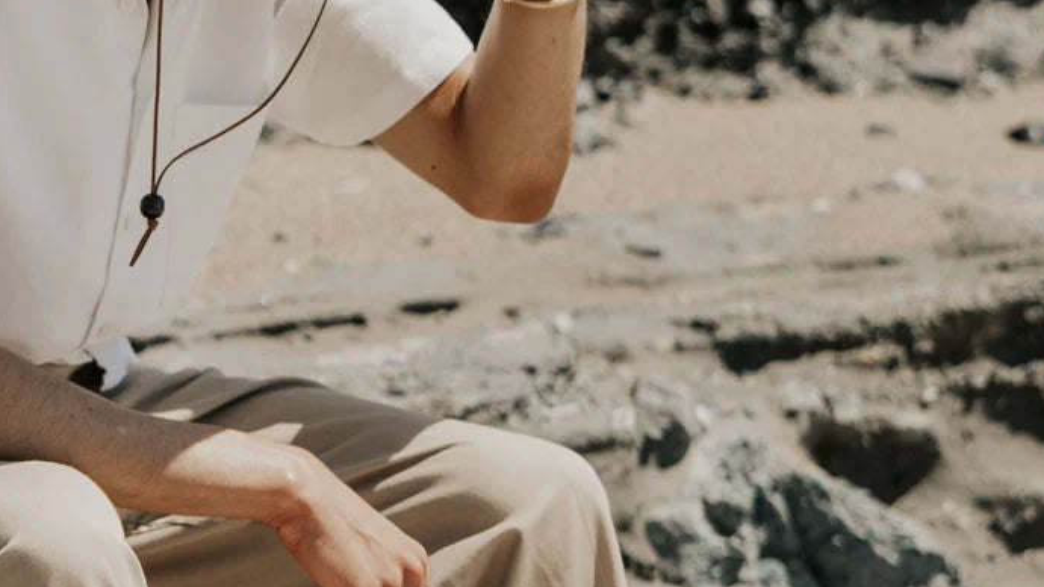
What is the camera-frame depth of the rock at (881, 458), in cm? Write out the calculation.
Opposite edges: (807, 452), (942, 452)
True size across the view ≈ 27.4 cm
Size in pixels = 942 − 807 = 135 px
Focal length ≈ 2010 px
Distance from the camera = focal length × true size / size in pixels = 2010 × 27.4 / 135 = 408.0 cm
